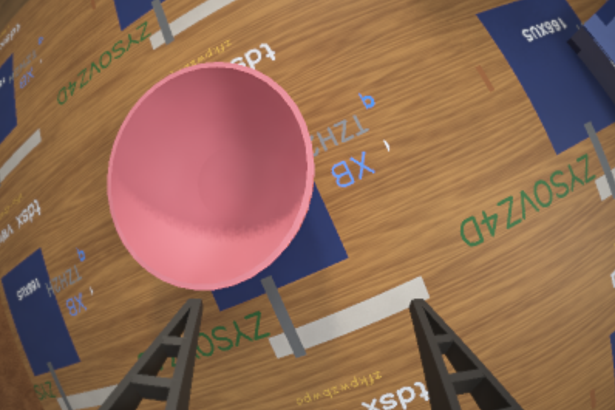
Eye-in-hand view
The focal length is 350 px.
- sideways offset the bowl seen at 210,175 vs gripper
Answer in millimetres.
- It's 56 mm to the left.
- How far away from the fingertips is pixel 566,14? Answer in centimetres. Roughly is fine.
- roughly 28 cm
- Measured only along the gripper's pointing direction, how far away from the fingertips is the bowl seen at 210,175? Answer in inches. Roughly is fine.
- 5 in forward.
